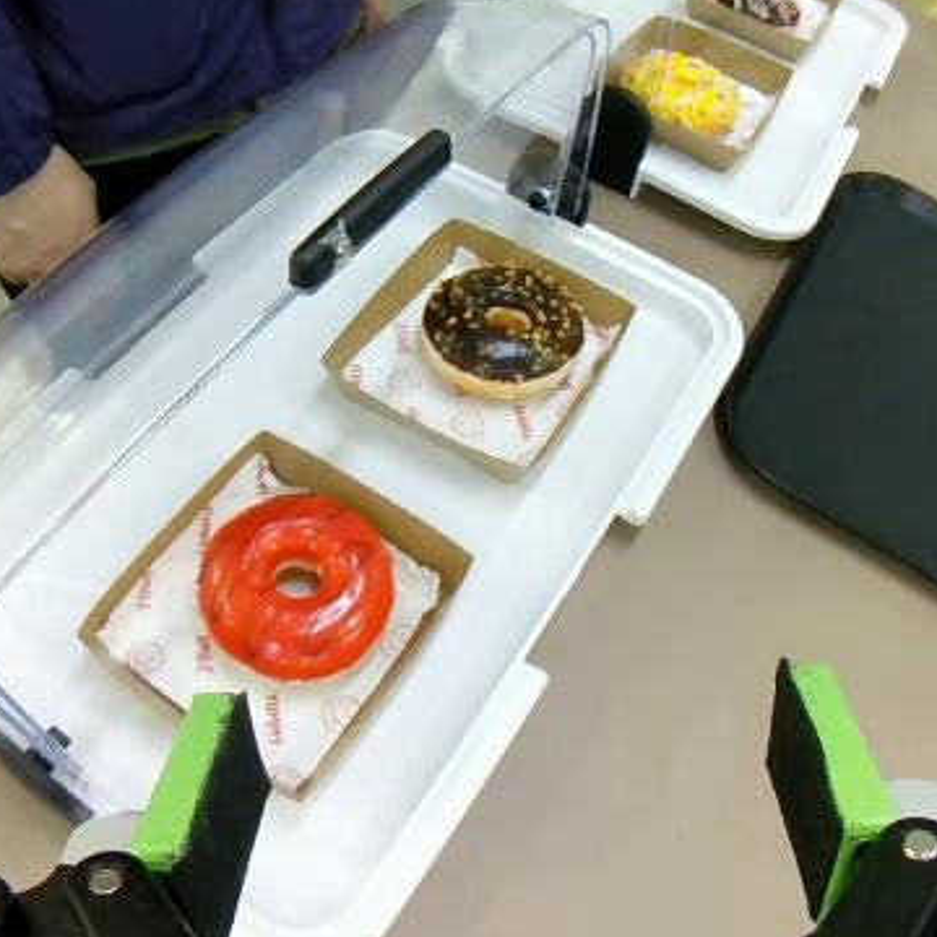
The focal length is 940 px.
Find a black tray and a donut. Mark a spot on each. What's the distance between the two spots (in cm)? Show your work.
Black tray: pixel (920, 383), depth ~ 58.5 cm
Donut: pixel (282, 636), depth ~ 40.5 cm
Offset across the image ~ 41.3 cm
Depth offset = 58.5 - 40.5 = 18.0 cm
Straight-line distance = sqrt(offset across the image**2 + depth offset**2) = sqrt(41.3**2 + 18.0**2) = 45.1 cm
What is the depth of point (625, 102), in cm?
61.6
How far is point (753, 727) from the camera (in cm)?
43.8
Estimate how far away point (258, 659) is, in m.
0.404
